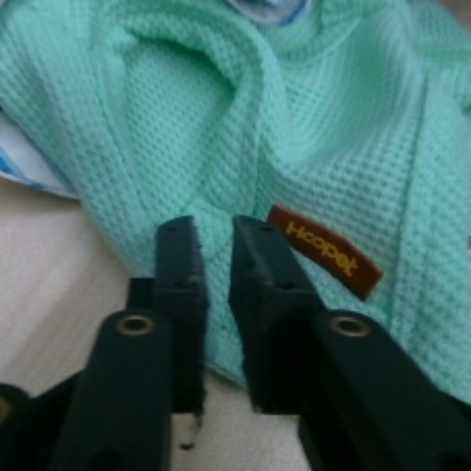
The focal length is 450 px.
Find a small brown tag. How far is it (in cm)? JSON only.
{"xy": [312, 239], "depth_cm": 9.6}
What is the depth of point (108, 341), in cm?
6.5
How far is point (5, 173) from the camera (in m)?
0.117
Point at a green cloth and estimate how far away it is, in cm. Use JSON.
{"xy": [353, 117], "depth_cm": 11.4}
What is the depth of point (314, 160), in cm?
10.8
